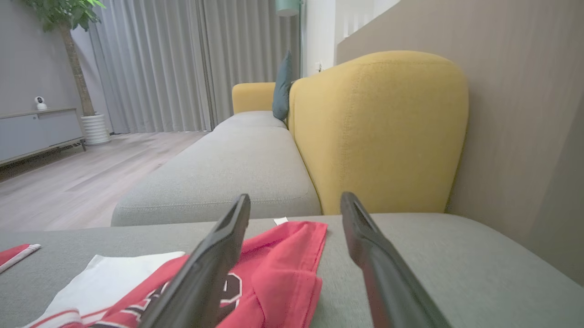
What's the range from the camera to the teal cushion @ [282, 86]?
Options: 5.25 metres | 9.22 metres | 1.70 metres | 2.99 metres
1.70 metres
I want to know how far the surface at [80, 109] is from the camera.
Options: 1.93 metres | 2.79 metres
2.79 metres
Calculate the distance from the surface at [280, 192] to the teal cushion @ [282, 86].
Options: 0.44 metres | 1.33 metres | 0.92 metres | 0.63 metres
1.33 metres
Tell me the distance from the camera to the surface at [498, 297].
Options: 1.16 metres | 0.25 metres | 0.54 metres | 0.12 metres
0.25 metres
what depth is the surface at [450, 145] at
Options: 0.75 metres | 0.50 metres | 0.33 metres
0.50 metres
